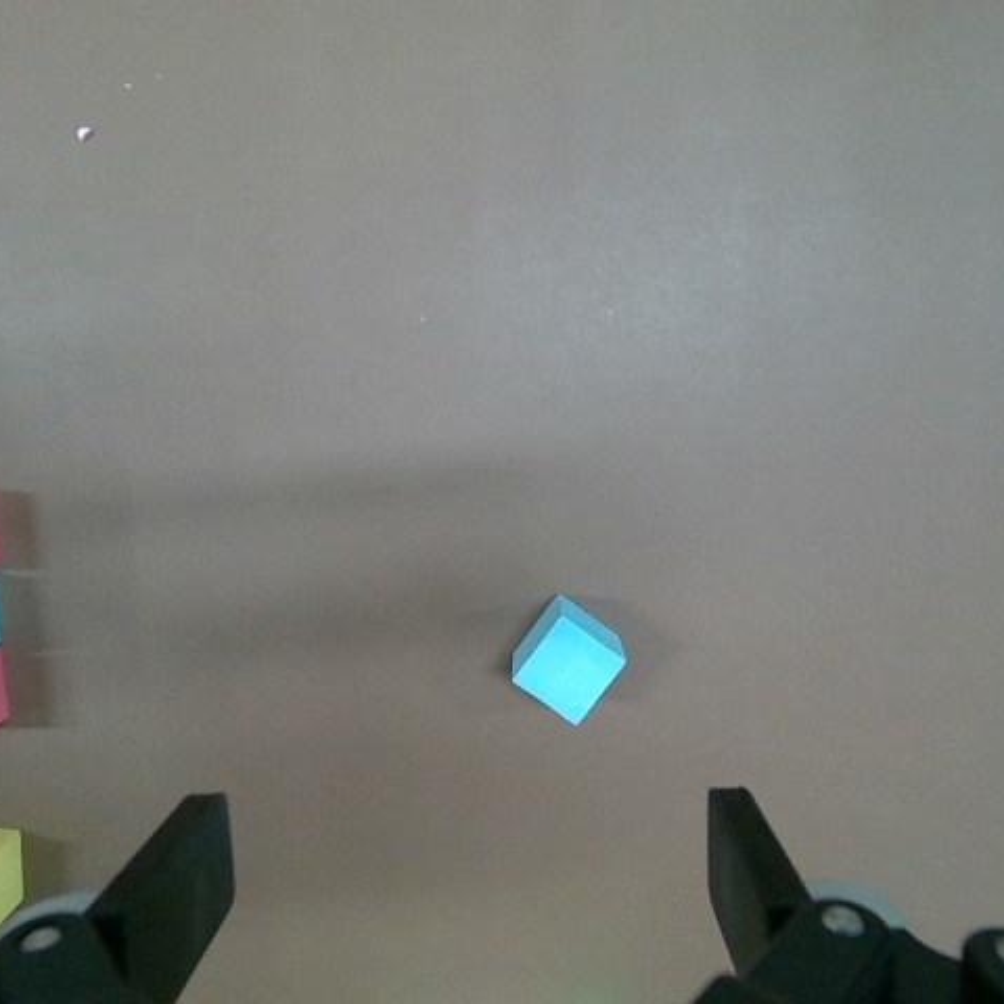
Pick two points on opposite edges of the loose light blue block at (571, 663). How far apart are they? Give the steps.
True size ≈ 6.9 cm
Edge pixels: (530, 632), (607, 690)
Apparent size = √((607 - 530)² + (690 - 632)²) = 96 px
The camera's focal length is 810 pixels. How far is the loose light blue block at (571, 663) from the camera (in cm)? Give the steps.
Distance = focal length × true size / apparent size = 810 × 6.9 / 96 = 58.2 cm
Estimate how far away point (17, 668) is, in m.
0.639
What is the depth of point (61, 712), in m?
0.644
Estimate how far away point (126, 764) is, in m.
0.651
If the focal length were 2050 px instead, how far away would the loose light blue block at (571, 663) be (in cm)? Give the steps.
Distance = focal length × true size / apparent size = 2050 × 6.9 / 96 = 147.3 cm
